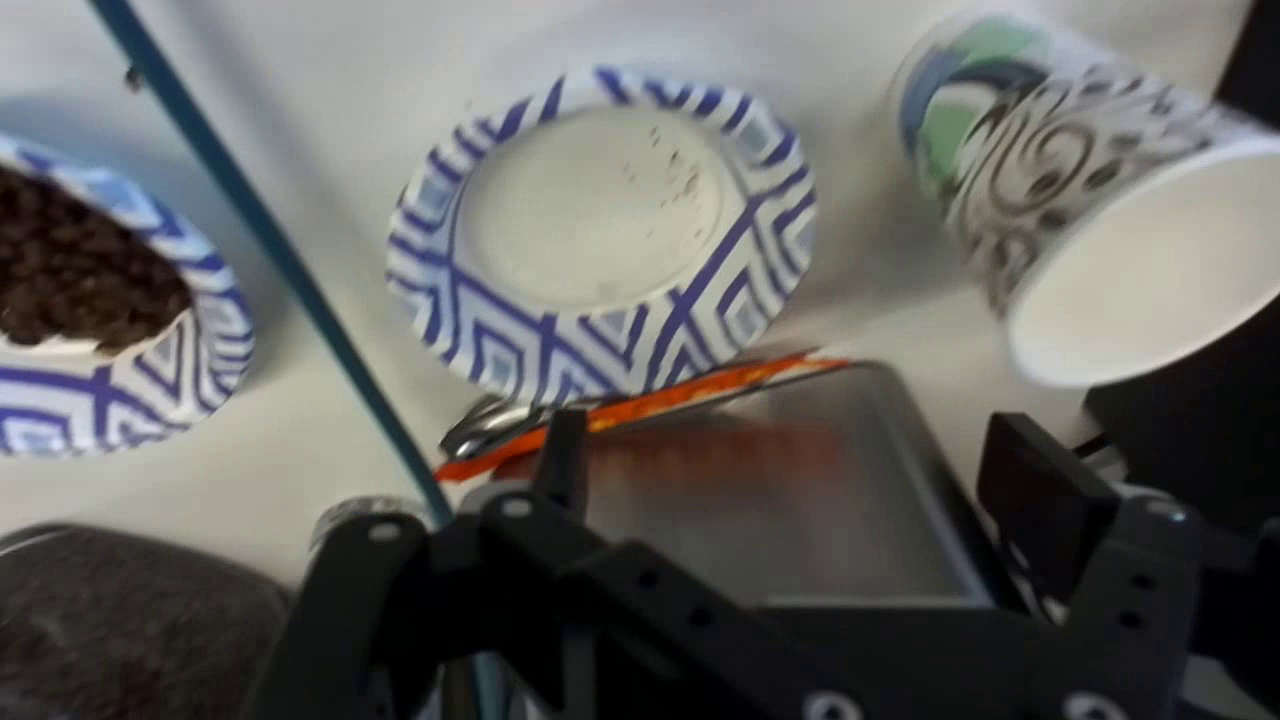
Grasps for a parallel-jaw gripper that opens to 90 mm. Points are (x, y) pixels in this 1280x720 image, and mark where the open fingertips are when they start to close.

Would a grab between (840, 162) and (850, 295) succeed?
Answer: No

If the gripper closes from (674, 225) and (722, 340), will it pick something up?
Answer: Yes

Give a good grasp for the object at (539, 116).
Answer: [[375, 318], [542, 254]]

